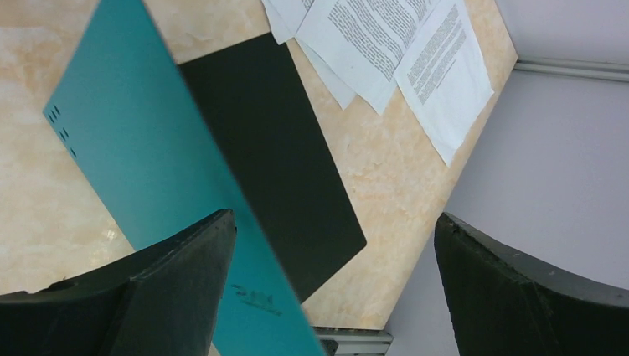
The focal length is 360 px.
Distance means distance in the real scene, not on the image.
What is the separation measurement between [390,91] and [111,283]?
54.9 cm

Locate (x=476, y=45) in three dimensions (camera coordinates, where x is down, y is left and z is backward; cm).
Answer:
(-26.0, -31.9, -68.9)

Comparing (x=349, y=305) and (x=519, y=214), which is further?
(x=519, y=214)

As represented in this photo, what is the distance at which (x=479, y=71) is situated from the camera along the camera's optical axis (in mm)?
725

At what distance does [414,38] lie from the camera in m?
0.57

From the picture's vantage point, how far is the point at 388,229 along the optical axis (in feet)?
2.29

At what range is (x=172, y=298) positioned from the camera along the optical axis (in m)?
0.10

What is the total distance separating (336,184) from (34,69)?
0.39 metres

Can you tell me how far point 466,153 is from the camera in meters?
0.80

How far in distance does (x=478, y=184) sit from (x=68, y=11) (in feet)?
2.67

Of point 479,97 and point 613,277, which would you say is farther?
point 479,97

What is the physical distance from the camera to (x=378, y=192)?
0.64 meters

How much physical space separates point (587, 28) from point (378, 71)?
45.1cm

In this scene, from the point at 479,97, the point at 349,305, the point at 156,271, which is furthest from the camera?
the point at 479,97

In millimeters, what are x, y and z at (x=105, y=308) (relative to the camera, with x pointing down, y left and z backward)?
(24, 39, -69)

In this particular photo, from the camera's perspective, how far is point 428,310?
2.706 feet

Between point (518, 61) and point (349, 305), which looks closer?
point (349, 305)

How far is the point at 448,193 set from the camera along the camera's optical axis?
2.660ft

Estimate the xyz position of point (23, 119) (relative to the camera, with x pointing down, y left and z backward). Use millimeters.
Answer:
(-49, 240, -307)

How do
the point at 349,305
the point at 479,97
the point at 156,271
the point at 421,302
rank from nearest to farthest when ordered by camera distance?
the point at 156,271 < the point at 349,305 < the point at 479,97 < the point at 421,302

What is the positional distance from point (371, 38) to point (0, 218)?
46.6cm

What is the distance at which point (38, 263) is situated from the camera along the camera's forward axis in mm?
348

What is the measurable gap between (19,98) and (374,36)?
416mm
